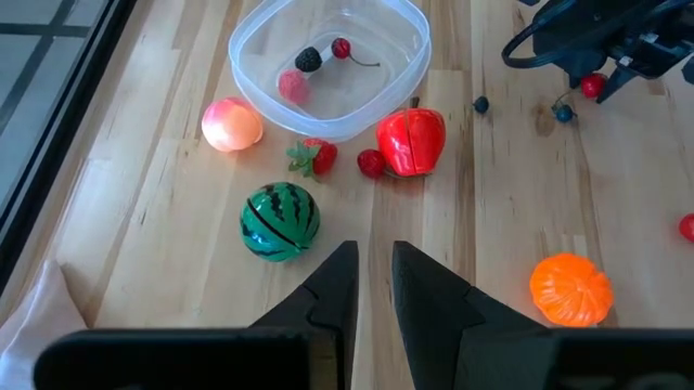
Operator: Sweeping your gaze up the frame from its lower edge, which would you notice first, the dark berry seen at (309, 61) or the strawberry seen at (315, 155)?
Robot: the strawberry
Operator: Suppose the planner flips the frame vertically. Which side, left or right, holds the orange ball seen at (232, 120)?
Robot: left
